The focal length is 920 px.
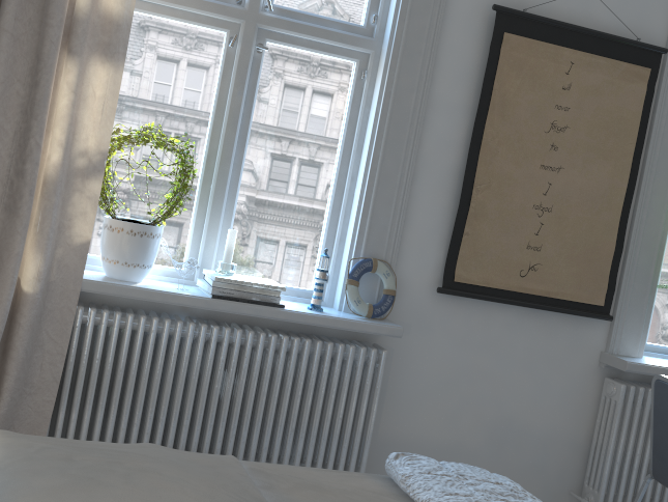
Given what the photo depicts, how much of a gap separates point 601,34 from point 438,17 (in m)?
0.69

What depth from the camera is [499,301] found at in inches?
145

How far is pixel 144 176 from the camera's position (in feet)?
10.7

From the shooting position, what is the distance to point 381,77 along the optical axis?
11.5 ft

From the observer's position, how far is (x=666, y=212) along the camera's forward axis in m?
3.89

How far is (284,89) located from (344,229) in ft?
1.93

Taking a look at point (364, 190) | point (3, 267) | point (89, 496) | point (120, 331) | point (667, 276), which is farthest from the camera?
point (667, 276)

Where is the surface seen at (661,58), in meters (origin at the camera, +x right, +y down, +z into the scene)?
(1.33, -0.78, 3.78)

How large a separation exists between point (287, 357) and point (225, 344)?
0.27 metres

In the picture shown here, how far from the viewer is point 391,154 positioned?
351 cm

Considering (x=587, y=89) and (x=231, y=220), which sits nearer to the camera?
(x=231, y=220)

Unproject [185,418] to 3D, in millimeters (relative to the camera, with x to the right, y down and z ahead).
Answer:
(-526, 593, 3259)

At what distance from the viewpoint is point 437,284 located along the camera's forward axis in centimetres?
365

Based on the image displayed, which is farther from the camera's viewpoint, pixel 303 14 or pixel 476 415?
pixel 476 415

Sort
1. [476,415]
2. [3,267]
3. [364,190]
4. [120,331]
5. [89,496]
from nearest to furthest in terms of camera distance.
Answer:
1. [89,496]
2. [3,267]
3. [120,331]
4. [364,190]
5. [476,415]

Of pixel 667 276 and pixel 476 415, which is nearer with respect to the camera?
pixel 476 415

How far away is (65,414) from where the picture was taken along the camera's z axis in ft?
10.8

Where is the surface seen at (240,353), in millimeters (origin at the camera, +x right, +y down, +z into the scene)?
(-342, 374, 3368)

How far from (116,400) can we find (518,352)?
162cm

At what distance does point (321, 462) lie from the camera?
343cm

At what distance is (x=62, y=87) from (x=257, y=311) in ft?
3.32

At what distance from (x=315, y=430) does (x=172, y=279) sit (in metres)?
0.77

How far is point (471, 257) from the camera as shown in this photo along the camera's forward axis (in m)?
3.65
